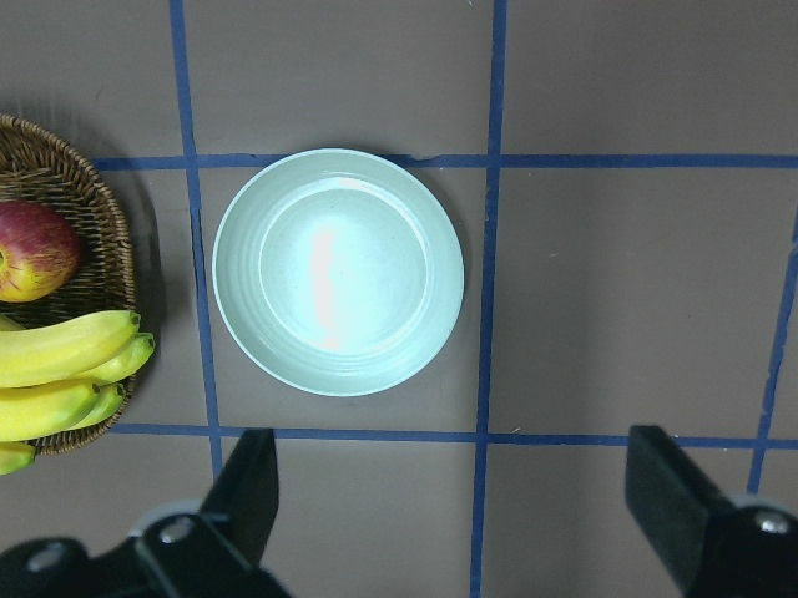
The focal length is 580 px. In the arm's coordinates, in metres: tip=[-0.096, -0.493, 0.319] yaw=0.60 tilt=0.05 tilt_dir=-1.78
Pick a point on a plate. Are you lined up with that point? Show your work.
Plate: pixel (339, 258)
Spot straight below the gripper: (445, 254)
Gap right in the image ≈ -0.085 m
Gap up in the image ≈ -0.004 m
Image right, in the arm's axes = (cos(yaw), sin(yaw)) = (cos(0.60), sin(0.60)) = (0.825, 0.565)
Image up, in the arm's axes = (-sin(yaw), cos(yaw)) = (-0.565, 0.825)
Move = gap right × image right + gap up × image up = -0.085 × (0.825, 0.565) + (-0.004) × (-0.565, 0.825) = (-0.068, -0.051) m
Goal = tip + move = (-0.096, -0.493) + (-0.068, -0.051) = (-0.164, -0.544) m
Length of the move = √((-0.068)² + (-0.051)²) = 0.085 m
Lined up (within 0.02 m)? 0.085 ≥ 0.02, so no
